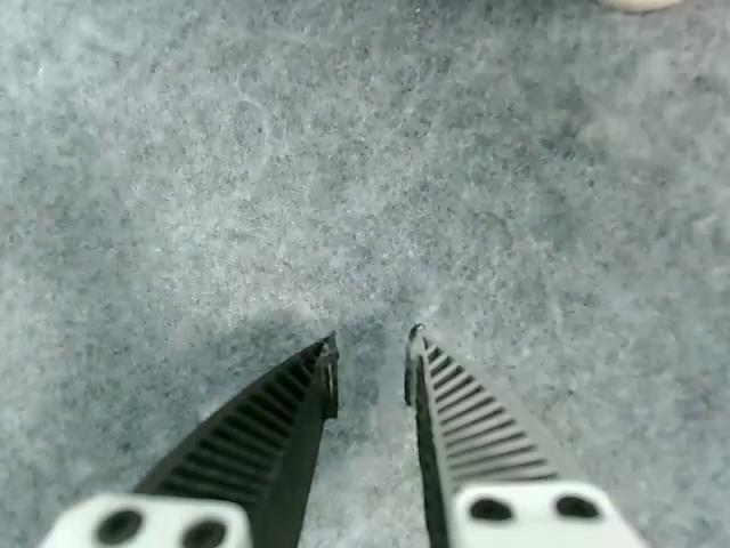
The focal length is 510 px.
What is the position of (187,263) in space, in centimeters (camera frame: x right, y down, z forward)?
(-5.1, -0.3, 14.8)

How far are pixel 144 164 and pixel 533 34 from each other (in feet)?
0.363

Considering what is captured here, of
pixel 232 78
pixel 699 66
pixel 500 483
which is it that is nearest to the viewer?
pixel 500 483

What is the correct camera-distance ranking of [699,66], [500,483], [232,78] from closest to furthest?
1. [500,483]
2. [699,66]
3. [232,78]

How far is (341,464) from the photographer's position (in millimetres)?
141

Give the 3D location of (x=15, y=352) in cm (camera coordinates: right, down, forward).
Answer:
(-11.0, 2.5, 16.2)

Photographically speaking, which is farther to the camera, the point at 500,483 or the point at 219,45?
the point at 219,45

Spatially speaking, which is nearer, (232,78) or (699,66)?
(699,66)

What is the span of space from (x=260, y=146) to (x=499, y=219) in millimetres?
67

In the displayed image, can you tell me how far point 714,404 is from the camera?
121mm

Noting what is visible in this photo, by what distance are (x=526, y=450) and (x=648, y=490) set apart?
0.209 feet

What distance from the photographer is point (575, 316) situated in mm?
127

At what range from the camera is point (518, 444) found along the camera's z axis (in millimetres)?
85

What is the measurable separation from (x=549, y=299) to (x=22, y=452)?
0.546ft

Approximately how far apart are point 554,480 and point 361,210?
0.267 feet

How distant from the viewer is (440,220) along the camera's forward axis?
5.22 inches

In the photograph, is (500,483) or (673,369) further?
(673,369)

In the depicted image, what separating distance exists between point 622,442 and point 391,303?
2.58 inches

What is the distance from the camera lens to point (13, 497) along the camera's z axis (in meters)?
0.165

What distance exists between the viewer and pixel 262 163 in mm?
142

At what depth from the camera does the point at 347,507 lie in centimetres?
14.1

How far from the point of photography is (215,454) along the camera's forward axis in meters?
0.088

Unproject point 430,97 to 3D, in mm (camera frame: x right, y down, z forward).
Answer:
(17, -45, 131)
